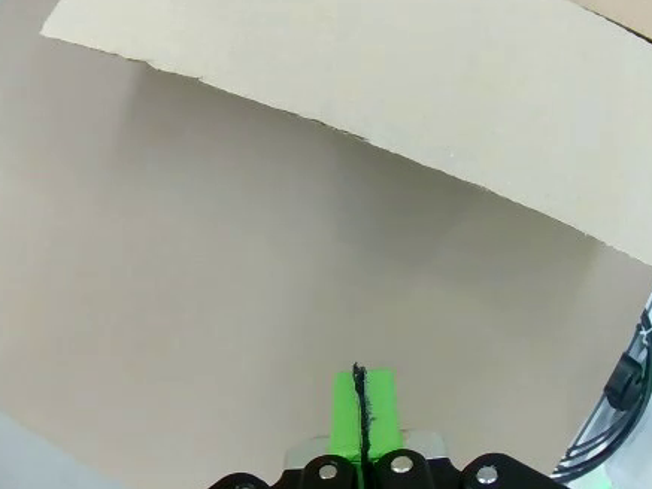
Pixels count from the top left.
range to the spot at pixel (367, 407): 13 centimetres.
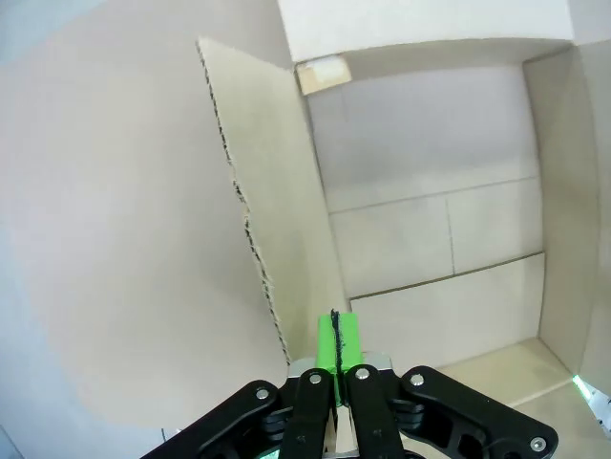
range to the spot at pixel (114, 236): 37 centimetres.
